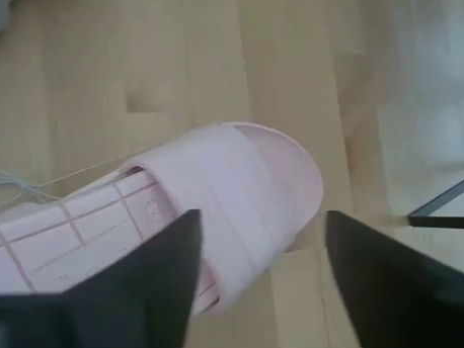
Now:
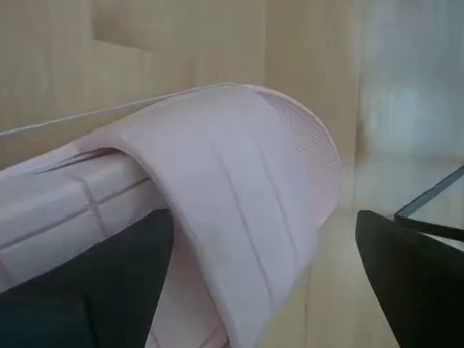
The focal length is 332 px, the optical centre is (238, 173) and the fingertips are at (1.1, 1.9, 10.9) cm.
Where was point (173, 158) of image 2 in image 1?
[173, 167]
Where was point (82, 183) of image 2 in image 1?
[115, 187]
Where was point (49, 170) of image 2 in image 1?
[105, 183]
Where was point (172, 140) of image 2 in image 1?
[172, 157]
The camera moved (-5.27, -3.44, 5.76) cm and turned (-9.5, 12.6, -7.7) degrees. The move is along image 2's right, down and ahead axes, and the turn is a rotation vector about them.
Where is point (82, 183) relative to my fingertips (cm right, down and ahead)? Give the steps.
In image 1: (115, 187)
Lens distortion: small
With the camera's turn undone = (115, 187) rotated by (9.5, -12.6, 7.7) degrees = (24, 106)
Parallax in y = 106 - 183 = -77 px
Pixels from centre = 106 - 173 = -67 px
Depth = (focal length * move down - pixels from centre * move ahead) / parallax = (332 * (-3.44) - (-67) * 5.76) / (-77) = (-1142.08 - (-385.92)) / (-77) = -756.16 / (-77) = 9.8 cm
Right of the camera = (x - centre x) * depth / focal length = (82 - 238) * 9.8 / 332 = -4.6 cm
Down from the camera = (y - centre y) * depth / focal length = (183 - 173) * 9.8 / 332 = 0.3 cm
From the fingertips = (right, down, depth) - fingertips = (-4.6, 0.3, 9.8) - (1.1, 1.9, 10.9) = (-5.7, -1.6, -1.1) cm
Between the fingers? no
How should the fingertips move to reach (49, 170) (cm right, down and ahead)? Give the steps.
In image 1: (105, 183)
Lens distortion: small
With the camera's turn undone = (105, 183) rotated by (9.5, -12.6, 7.7) degrees = (12, 99)
Parallax in y = 99 - 170 = -71 px
Pixels from centre = 99 - 173 = -74 px
Depth = (focal length * move down - pixels from centre * move ahead) / parallax = (332 * (-3.44) - (-74) * 5.76) / (-71) = (-1142.08 - (-426.24)) / (-71) = -715.84 / (-71) = 10.1 cm
Right of the camera = (x - centre x) * depth / focal length = (49 - 238) * 10.1 / 332 = -5.7 cm
Down from the camera = (y - centre y) * depth / focal length = (170 - 173) * 10.1 / 332 = -0.1 cm
From the fingertips = (right, down, depth) - fingertips = (-5.7, -0.1, 10.1) - (1.1, 1.9, 10.9) = (-6.8, -2.0, -0.8) cm
Between the fingers? no
